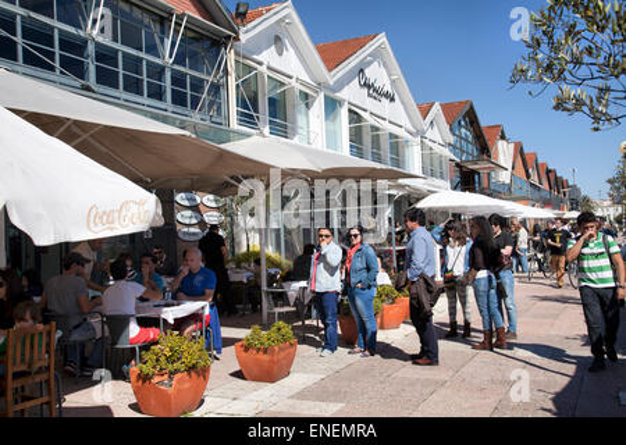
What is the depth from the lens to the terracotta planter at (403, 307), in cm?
927.7
